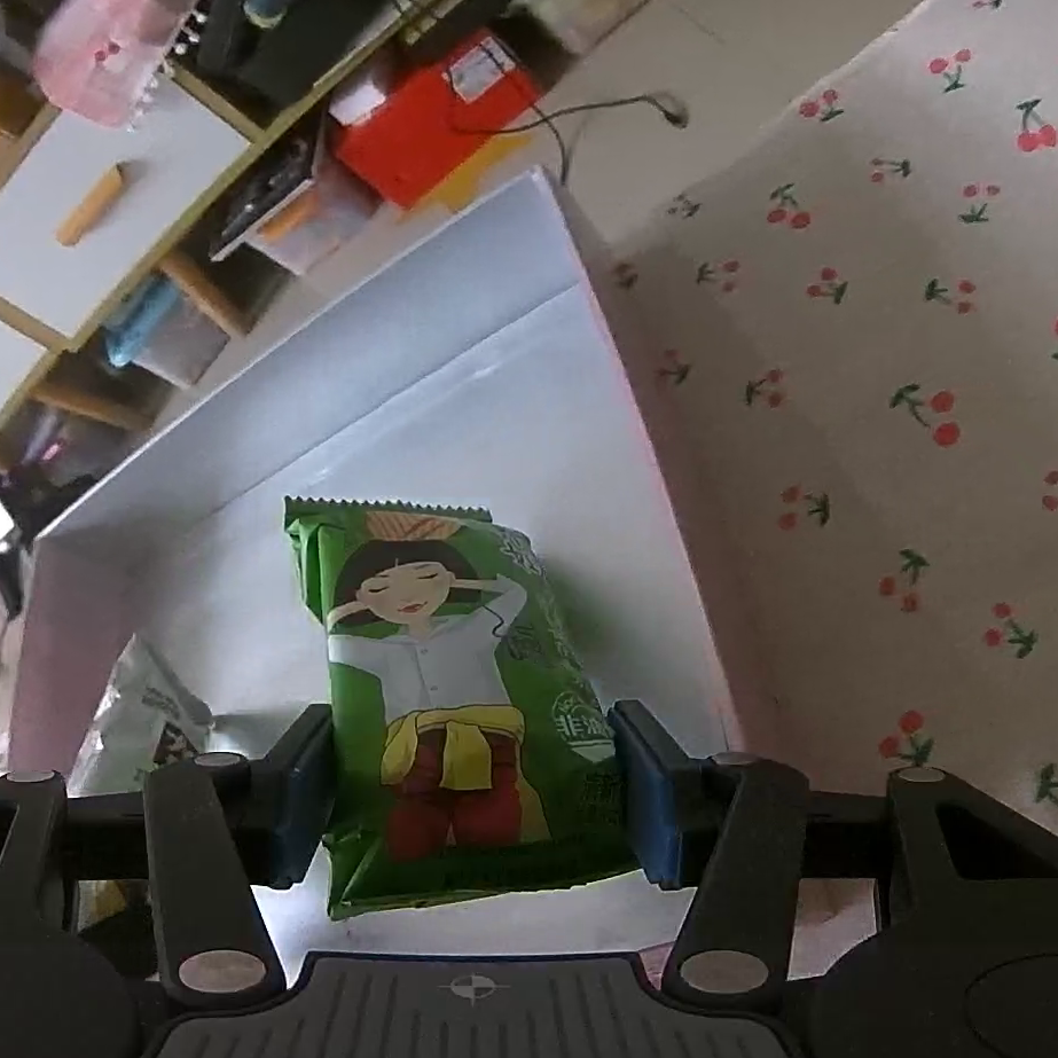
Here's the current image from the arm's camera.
Query: Estimate how far from the lens the green snack packet is. [metres] Just the number.
Result: 0.130
Query: Planning a pinch grasp: is the green snack packet narrower than the 0.03 metres finger gap? True or false?
Result: False.
